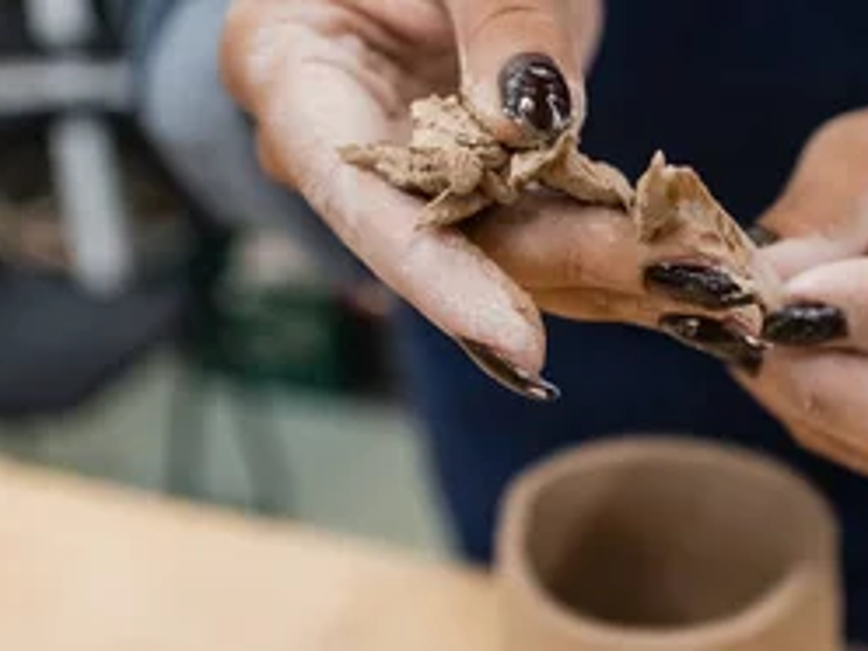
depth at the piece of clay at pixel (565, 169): 50 cm
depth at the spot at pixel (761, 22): 69 cm
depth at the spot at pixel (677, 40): 70 cm
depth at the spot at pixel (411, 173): 51 cm
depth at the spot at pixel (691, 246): 50 cm
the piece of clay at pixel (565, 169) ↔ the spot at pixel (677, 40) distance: 20 cm
